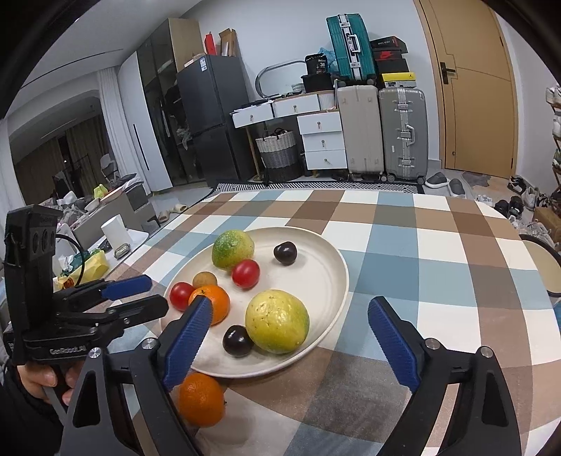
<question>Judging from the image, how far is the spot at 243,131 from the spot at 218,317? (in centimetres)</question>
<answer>Straight line: 228.5 centimetres.</answer>
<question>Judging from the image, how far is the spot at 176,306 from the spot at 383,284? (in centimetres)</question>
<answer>Straight line: 22.9 centimetres.</answer>
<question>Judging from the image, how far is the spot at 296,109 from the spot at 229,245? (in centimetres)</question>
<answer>Straight line: 177.6 centimetres.</answer>
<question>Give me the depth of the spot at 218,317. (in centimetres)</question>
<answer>I'd estimate 20.1 centimetres.</answer>
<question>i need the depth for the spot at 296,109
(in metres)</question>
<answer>1.599 metres.</answer>
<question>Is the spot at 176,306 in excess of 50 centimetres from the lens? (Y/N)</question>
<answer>N</answer>
